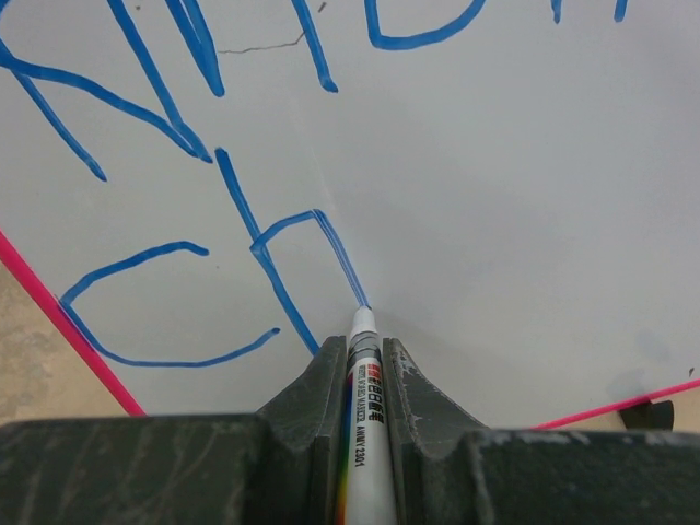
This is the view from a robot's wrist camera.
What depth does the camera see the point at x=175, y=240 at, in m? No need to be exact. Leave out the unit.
0.15

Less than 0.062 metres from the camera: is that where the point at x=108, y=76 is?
Nope

